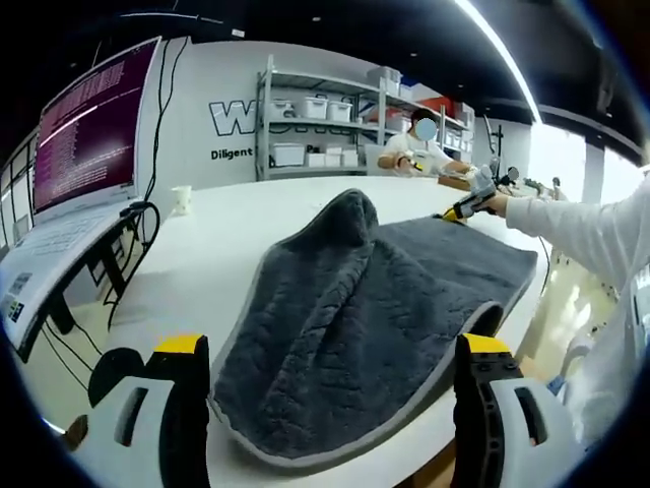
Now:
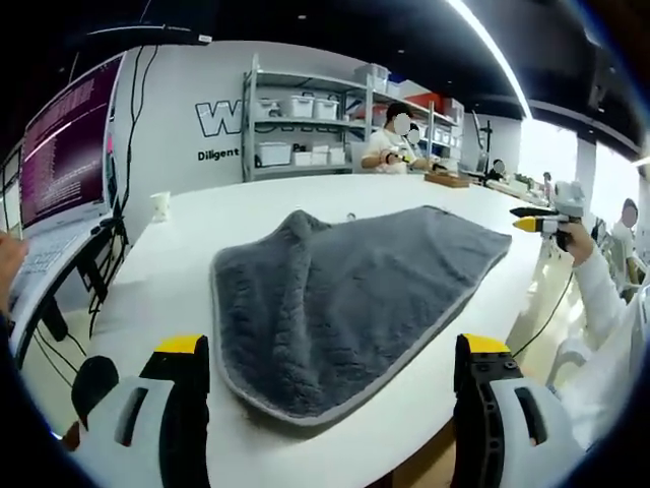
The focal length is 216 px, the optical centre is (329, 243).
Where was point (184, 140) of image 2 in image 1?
[197, 139]
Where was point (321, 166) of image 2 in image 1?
[334, 167]
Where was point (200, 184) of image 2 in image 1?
[213, 183]
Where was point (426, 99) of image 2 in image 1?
[437, 102]
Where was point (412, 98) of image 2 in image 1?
[424, 101]
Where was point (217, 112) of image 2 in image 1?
[231, 111]
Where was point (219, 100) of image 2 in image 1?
[233, 99]
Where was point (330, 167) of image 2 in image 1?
[343, 169]
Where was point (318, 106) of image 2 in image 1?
[332, 108]
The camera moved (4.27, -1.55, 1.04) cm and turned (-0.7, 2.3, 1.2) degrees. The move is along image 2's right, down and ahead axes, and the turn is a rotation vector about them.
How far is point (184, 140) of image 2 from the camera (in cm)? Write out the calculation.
Same point in image 1: (197, 139)
Lens distortion: too large to triangulate
Depth ≈ 200.4 cm
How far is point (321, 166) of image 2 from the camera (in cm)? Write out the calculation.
Same point in image 1: (334, 167)
Lens distortion: small
Corrected for the turn = (334, 167) rotated by (0.7, -2.3, -1.2) degrees = (324, 164)
Disparity in x = 324 - 321 = 3 px, too small to triangulate
Depth ≈ 262.6 cm
